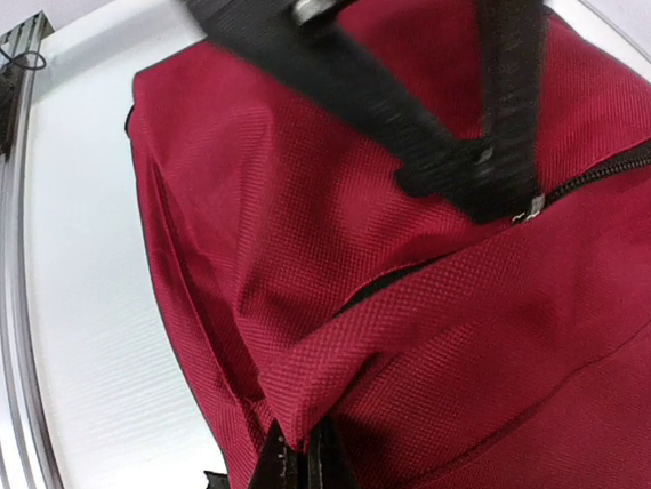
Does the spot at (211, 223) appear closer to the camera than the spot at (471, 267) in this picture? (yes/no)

no

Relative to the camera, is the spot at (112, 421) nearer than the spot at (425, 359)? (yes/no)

no

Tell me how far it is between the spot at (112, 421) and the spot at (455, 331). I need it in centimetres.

23.8

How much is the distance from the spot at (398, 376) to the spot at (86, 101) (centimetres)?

42.8

